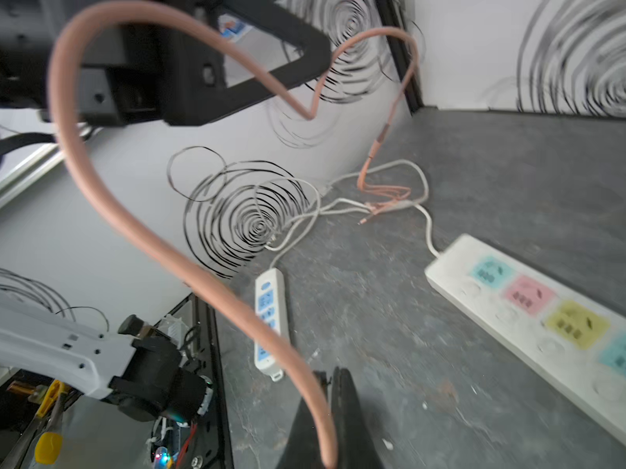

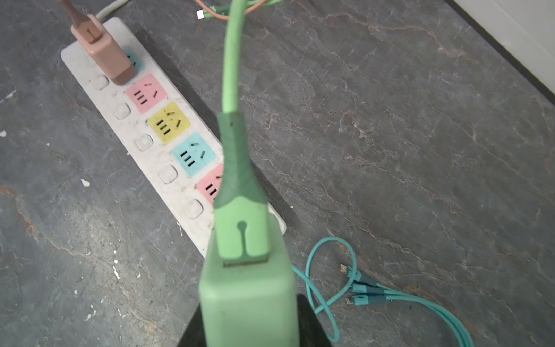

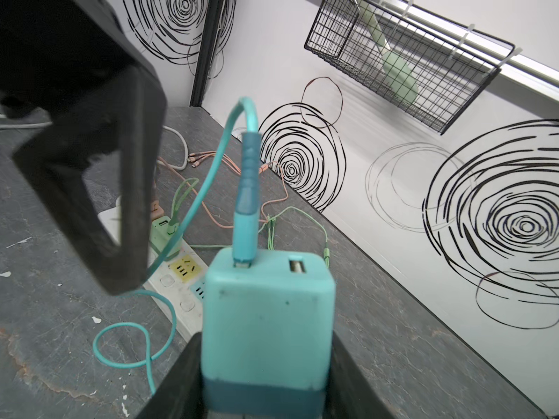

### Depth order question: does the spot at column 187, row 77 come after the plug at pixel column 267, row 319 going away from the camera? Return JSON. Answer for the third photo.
{"value": true}

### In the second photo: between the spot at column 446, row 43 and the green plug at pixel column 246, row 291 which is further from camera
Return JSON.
{"value": "spot at column 446, row 43"}

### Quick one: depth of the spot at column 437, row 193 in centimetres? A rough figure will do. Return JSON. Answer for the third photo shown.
{"value_cm": 54}

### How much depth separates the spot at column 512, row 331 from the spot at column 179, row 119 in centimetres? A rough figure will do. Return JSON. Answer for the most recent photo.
{"value_cm": 14}

